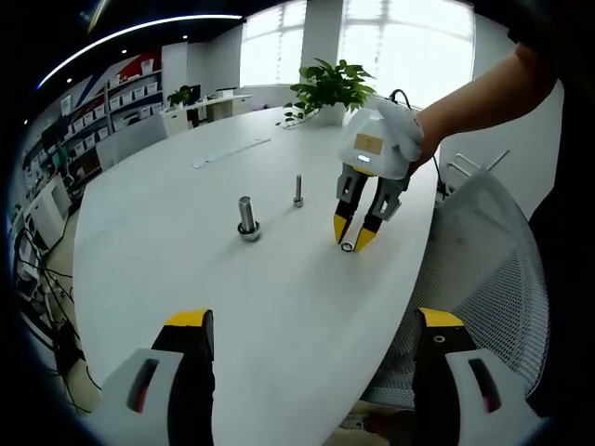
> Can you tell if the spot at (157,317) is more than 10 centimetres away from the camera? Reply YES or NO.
YES
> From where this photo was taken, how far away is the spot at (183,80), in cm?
296 centimetres
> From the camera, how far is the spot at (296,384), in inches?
6 inches
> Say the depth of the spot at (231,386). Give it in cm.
14 centimetres
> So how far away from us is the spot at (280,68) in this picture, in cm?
250 centimetres
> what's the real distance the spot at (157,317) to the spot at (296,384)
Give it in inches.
7 inches
